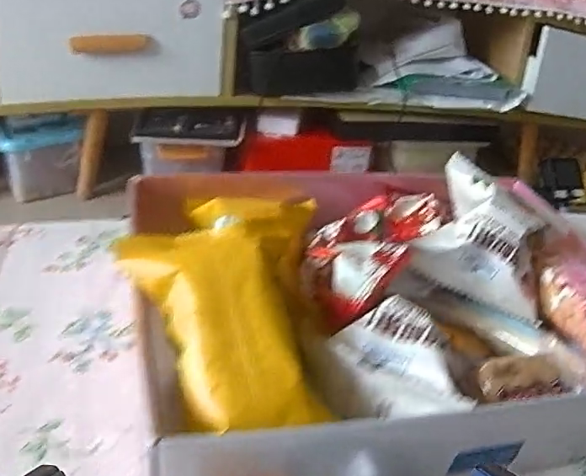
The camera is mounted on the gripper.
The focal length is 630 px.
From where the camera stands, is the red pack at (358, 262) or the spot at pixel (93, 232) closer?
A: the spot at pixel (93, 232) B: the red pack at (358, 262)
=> B
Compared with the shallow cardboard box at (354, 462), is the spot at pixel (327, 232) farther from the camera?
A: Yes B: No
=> A
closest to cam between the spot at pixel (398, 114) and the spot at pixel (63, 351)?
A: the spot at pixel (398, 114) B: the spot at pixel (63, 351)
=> B
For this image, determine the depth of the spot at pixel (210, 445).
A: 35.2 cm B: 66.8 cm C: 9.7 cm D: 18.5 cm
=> D
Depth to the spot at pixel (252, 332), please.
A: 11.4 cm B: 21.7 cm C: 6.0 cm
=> B
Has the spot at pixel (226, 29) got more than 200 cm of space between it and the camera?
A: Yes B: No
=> B
